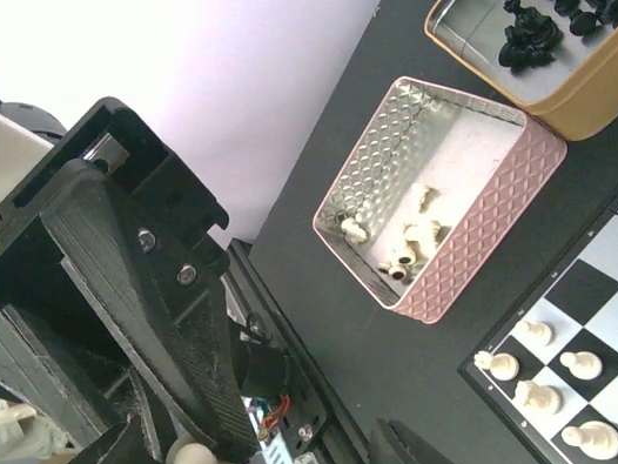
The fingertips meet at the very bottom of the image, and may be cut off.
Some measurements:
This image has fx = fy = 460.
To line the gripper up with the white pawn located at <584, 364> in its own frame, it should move 186 mm to the right and 81 mm down.
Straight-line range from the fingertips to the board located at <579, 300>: 273 mm.
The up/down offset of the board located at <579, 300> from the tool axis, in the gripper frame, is 59 mm down.
